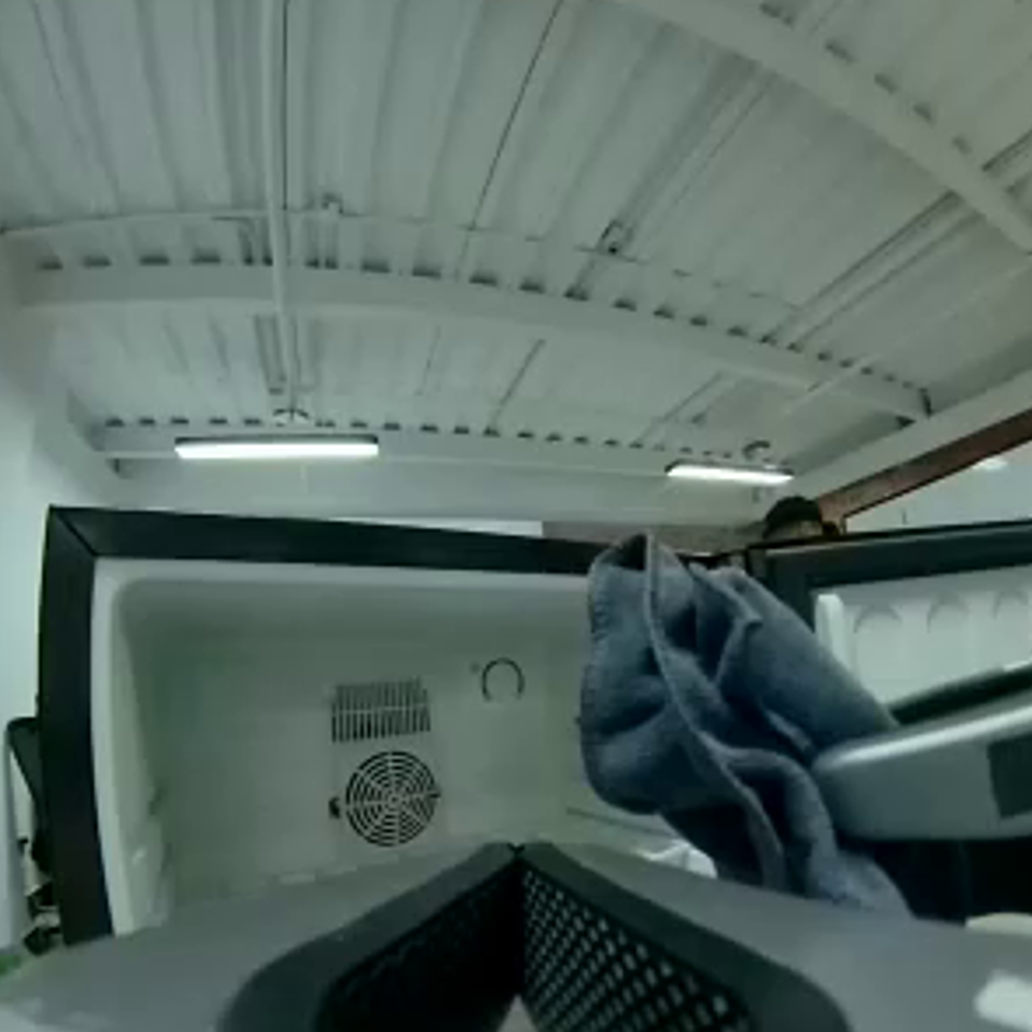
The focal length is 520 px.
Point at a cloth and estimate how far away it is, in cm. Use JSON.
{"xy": [711, 697], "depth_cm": 14.0}
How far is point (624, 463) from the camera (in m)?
4.107
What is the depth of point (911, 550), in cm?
32.6
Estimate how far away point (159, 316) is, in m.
2.219
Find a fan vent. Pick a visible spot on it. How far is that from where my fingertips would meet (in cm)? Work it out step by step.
Where the fingertips would meet: pixel (539, 817), depth ≈ 11.0 cm
Fan vent: pixel (393, 795), depth ≈ 42.3 cm
Ahead = object depth - fingertip depth = 42.3 - 11.0 = 31.3 cm
Right of the fingertips ≈ -10.1 cm
Down from the fingertips ≈ 13.4 cm
Distance = √(ahead² + right² + down²) = √(31.3² + (-10.1)² + 13.4²) = 35.5 cm
